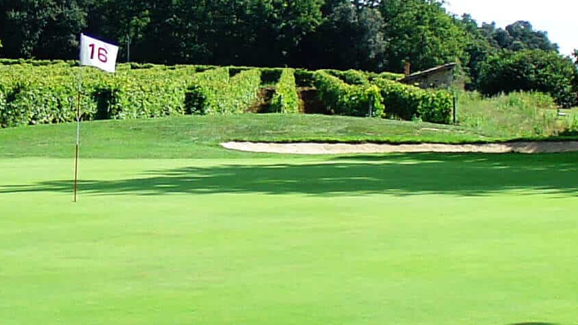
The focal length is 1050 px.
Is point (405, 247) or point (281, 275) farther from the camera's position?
point (405, 247)

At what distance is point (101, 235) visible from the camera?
1098 centimetres

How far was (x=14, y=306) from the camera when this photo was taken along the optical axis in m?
7.36

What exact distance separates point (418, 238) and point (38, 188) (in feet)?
27.7

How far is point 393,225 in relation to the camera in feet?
38.3

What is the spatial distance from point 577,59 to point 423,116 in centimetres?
1887

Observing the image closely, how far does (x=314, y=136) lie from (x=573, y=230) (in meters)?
24.0

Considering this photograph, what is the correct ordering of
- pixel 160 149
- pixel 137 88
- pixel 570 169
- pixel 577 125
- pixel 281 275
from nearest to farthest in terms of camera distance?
pixel 281 275, pixel 570 169, pixel 160 149, pixel 577 125, pixel 137 88

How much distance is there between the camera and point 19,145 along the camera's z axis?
31903 mm

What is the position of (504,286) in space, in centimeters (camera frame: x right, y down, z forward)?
(160, 93, 790)

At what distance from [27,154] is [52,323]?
2296cm

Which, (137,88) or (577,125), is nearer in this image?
(577,125)

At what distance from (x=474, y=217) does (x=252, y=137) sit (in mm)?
24123

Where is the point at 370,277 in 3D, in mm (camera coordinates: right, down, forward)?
(645, 913, 8394)

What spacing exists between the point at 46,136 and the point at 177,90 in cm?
2006

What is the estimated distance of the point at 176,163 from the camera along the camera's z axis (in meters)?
25.0

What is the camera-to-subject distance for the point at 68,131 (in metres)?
35.8

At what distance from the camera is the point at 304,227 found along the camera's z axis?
11.5m

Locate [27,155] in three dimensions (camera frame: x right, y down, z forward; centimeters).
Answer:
(-719, -20, 2877)

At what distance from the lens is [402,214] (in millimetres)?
12765

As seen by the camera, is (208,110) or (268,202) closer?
(268,202)

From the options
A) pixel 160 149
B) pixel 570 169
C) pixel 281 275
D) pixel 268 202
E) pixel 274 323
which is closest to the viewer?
pixel 274 323

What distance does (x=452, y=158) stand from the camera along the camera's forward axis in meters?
27.0
